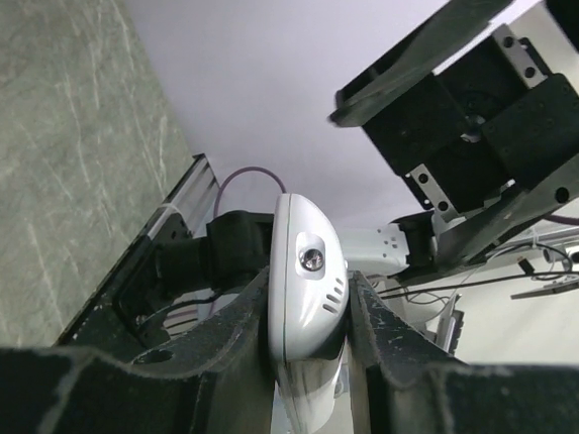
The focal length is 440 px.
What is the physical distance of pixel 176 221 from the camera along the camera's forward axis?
0.605 m

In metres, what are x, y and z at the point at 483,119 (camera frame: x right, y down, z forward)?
(0.111, -0.055, 0.239)

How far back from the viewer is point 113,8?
60.7cm

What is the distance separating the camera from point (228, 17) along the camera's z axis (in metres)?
0.658

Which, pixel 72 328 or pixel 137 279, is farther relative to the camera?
pixel 137 279

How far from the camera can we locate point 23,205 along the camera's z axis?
378 millimetres

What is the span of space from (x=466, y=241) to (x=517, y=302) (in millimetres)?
936

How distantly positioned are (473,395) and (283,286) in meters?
0.074

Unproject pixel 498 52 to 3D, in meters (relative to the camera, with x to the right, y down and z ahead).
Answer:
(0.115, -0.090, 0.230)

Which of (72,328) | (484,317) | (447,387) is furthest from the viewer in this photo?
(484,317)

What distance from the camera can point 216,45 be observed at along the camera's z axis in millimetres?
679

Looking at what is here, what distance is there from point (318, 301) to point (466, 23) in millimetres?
171

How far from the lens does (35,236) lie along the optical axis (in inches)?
15.04

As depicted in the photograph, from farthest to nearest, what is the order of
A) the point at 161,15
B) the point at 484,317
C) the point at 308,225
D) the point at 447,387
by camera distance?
the point at 484,317 > the point at 161,15 > the point at 308,225 > the point at 447,387

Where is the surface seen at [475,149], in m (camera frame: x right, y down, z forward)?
(0.107, -0.039, 0.242)

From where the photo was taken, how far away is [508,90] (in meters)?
0.233

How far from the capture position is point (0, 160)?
1.210 feet

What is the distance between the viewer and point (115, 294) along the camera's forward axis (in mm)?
454

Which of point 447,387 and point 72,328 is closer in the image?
point 447,387

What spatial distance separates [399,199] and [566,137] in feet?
1.865

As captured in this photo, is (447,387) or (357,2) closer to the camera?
(447,387)

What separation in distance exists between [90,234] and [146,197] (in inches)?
5.06

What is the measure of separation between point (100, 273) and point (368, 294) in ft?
1.287
